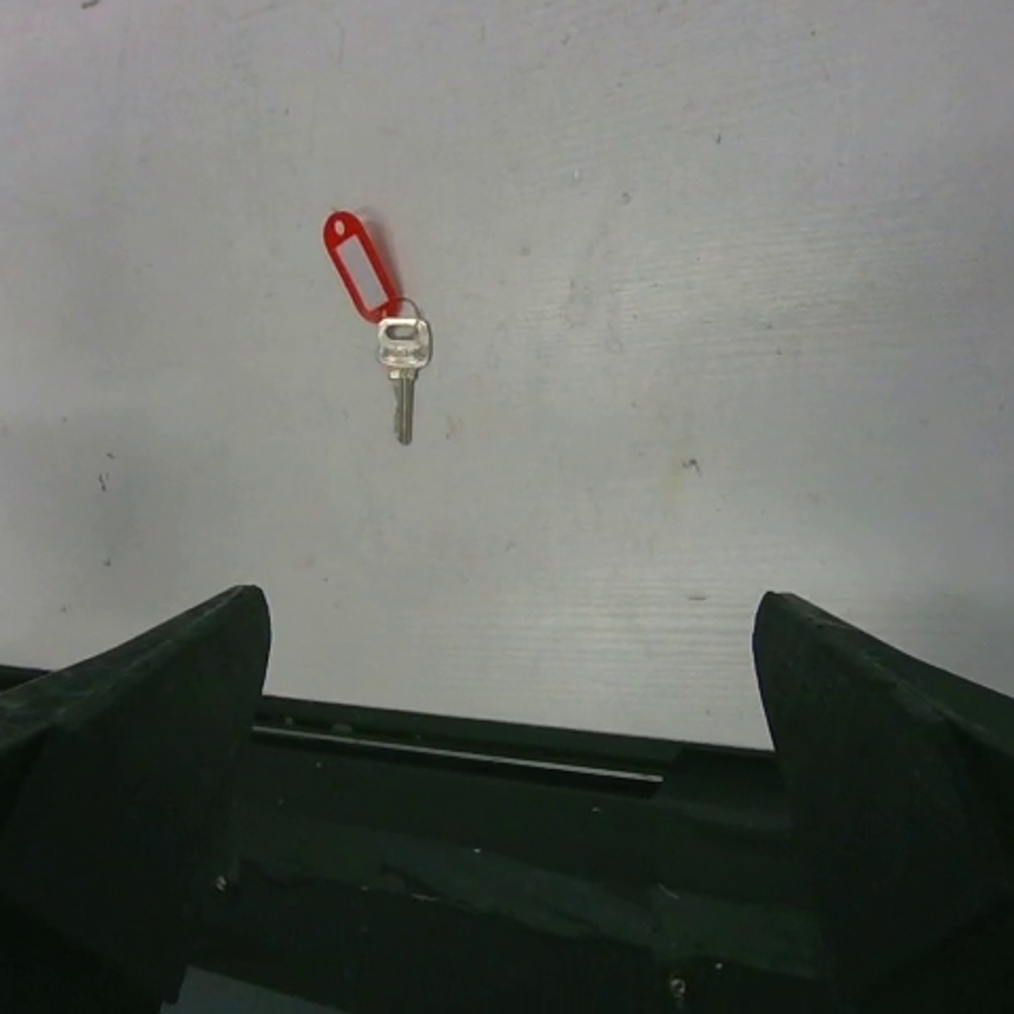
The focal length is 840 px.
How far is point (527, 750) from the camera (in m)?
0.352
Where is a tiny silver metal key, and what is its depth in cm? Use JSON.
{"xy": [406, 336], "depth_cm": 35.3}
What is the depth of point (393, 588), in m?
0.371
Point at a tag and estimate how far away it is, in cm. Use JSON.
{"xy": [372, 290], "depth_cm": 35.6}
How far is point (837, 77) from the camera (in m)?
0.272
